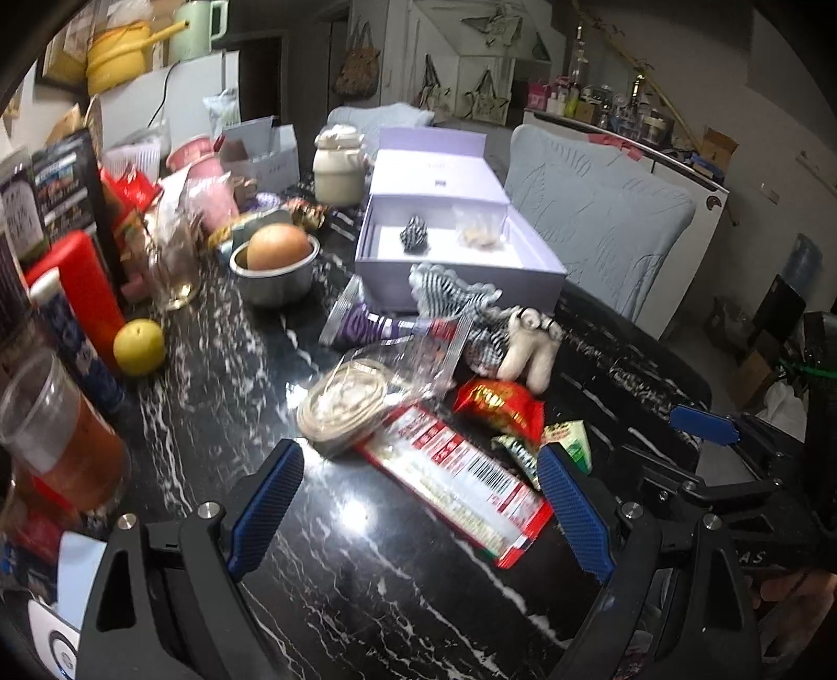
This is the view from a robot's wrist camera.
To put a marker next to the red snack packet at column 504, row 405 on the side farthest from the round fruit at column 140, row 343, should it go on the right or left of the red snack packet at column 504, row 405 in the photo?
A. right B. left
A
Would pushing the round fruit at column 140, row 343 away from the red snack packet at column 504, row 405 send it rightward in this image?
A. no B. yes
A
